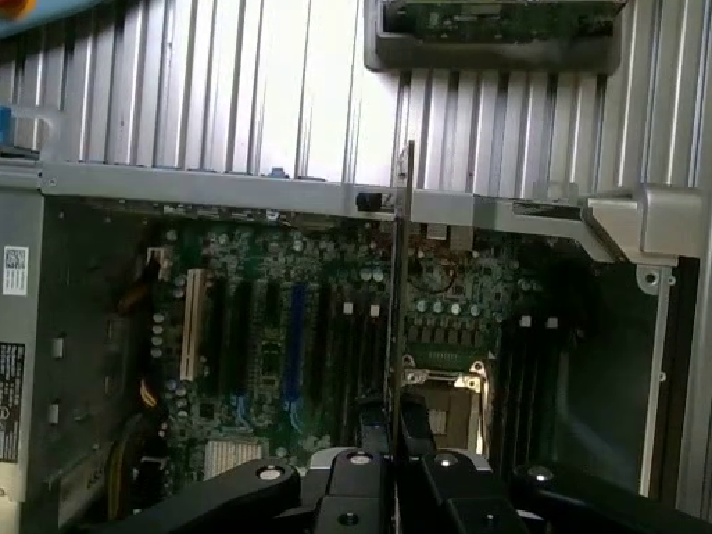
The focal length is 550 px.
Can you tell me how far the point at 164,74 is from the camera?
43.6cm

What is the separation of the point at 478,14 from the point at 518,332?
0.774 feet

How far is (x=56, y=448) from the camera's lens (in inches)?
12.42

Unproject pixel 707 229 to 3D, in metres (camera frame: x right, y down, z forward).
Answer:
(0.284, -0.030, 0.443)

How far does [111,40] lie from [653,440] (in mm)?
470

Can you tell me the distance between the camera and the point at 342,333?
430 millimetres

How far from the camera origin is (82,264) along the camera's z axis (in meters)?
0.33

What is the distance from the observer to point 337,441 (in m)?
0.43

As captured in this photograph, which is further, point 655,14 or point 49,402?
point 655,14

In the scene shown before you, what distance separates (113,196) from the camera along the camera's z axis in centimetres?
27.7

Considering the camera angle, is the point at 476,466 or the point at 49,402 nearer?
the point at 476,466

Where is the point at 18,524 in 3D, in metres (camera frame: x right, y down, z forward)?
(-0.182, 0.139, 0.289)

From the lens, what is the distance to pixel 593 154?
0.44m

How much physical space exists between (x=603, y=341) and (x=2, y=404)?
363mm

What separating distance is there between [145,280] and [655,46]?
0.43 metres

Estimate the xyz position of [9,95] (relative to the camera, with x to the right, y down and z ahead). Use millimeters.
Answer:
(-282, -140, 433)

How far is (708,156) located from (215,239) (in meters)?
0.40

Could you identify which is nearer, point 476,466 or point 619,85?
point 476,466

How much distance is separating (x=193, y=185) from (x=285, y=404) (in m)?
0.21

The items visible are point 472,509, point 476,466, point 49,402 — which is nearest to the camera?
point 472,509

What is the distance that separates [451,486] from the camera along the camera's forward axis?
0.331 feet

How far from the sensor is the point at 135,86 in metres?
0.43

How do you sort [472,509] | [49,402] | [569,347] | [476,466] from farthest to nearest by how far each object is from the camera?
1. [569,347]
2. [49,402]
3. [476,466]
4. [472,509]
